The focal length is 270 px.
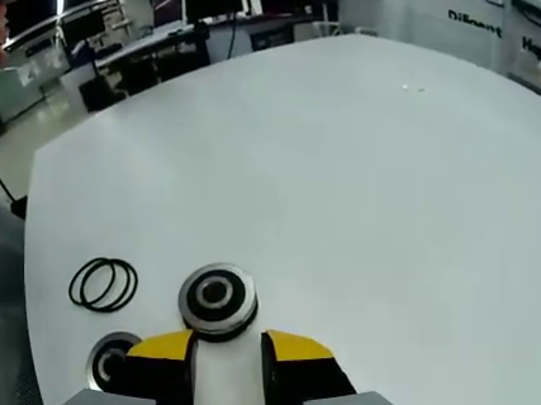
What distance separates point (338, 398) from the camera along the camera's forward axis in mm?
56

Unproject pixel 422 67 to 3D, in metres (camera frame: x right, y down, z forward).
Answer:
(0.369, -0.306, 0.498)

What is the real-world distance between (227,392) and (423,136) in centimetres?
30.9

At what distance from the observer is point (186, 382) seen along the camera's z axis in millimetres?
63

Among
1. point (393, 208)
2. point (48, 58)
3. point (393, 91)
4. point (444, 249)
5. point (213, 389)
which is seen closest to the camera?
point (213, 389)

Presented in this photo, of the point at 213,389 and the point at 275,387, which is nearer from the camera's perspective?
the point at 275,387

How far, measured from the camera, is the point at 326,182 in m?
0.221

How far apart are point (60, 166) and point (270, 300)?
363 mm

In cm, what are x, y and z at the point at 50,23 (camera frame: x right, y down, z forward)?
(-380.4, -330.2, 274.6)

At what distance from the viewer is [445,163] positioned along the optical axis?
0.755 feet

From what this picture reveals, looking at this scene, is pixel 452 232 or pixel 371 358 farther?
pixel 452 232

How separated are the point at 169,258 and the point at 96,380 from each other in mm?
98

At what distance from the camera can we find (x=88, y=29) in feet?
7.466

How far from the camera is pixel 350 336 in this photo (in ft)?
0.420

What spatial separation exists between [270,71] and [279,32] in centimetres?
178.1

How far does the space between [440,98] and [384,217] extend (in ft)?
1.063

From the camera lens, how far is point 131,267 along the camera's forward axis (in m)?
0.167

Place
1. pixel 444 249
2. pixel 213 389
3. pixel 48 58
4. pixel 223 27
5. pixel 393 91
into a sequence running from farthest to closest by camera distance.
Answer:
pixel 48 58, pixel 223 27, pixel 393 91, pixel 444 249, pixel 213 389

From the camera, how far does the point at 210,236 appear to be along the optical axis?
187 mm

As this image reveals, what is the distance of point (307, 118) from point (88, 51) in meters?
3.766

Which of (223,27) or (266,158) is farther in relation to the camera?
(223,27)

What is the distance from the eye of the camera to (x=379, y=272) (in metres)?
0.155

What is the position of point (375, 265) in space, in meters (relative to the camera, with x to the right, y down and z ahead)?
(0.068, 0.040, 0.160)
